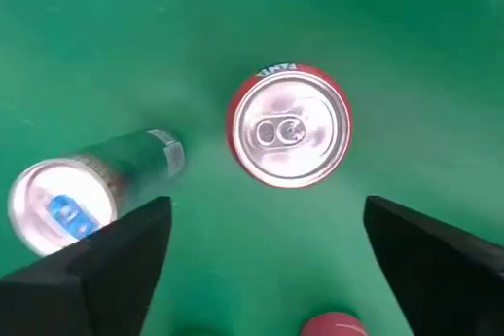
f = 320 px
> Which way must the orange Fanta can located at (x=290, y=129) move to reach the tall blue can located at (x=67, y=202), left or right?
left
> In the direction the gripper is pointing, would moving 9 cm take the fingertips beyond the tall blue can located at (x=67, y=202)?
yes
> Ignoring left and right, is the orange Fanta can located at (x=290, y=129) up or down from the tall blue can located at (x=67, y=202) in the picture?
up
